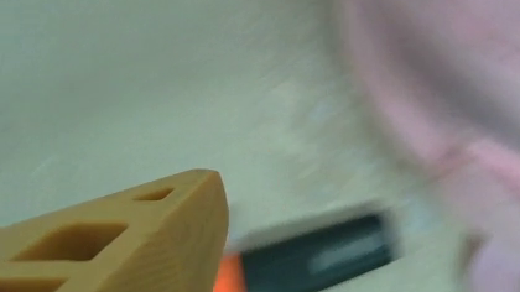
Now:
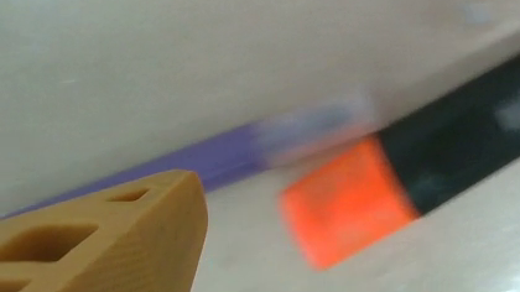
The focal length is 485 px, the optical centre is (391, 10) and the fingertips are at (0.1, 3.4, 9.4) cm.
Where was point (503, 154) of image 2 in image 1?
[307, 288]
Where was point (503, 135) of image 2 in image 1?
[309, 276]
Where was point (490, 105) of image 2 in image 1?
[307, 255]
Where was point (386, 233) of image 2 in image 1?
out of view
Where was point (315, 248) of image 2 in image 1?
out of view
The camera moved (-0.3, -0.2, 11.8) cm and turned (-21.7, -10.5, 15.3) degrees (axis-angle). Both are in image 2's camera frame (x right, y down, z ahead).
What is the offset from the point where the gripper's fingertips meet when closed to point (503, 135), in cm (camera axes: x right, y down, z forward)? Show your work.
Same point in image 1: (309, 276)
Lens distortion: too large to triangulate
Estimated depth: about 13.2 cm
Right of the camera = (x - centre x) * depth / focal length = (503 - 391) * 13.2 / 485 = 3.0 cm
Down from the camera = (y - centre y) * depth / focal length = (135 - 10) * 13.2 / 485 = 3.4 cm
From the fingertips = (right, down, depth) - fingertips = (3.0, 3.4, 13.2) - (0.1, 3.4, 9.4) = (2.9, 0.0, 3.8) cm
Between the fingers? no
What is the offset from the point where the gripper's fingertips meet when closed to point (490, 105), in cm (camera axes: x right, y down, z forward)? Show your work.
Same point in image 1: (307, 255)
Lens distortion: small
Corrected for the turn = (307, 255) rotated by (21.7, 10.5, -15.3) degrees = (438, 55)
Parallax in x = 438 - 490 = -52 px
Pixels from centre = 438 - 391 = 47 px
Depth = (focal length * move right - pixels from centre * move ahead) / parallax = (485 * (-0.3) - 47 * 11.8) / (-52) = (-145.5 - 554.6) / (-52) = -700.1 / (-52) = 13.5 cm
Right of the camera = (x - centre x) * depth / focal length = (490 - 391) * 13.5 / 485 = 2.8 cm
Down from the camera = (y - centre y) * depth / focal length = (105 - 10) * 13.5 / 485 = 2.6 cm
From the fingertips = (right, down, depth) - fingertips = (2.8, 2.6, 13.5) - (0.1, 3.4, 9.4) = (2.7, -0.8, 4.1) cm
Between the fingers? no
